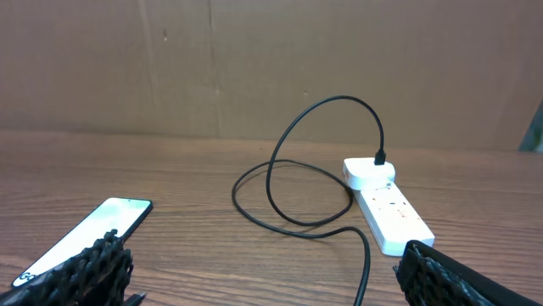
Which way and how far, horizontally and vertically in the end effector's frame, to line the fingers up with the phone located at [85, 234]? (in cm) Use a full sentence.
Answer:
To line the gripper up with the phone located at [85, 234] in its own frame, it should move 23.4 centimetres left and 16.7 centimetres down.
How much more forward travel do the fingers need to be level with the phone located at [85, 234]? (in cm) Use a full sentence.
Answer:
The approach depth from the fingertips to the phone located at [85, 234] is about 19.8 centimetres.
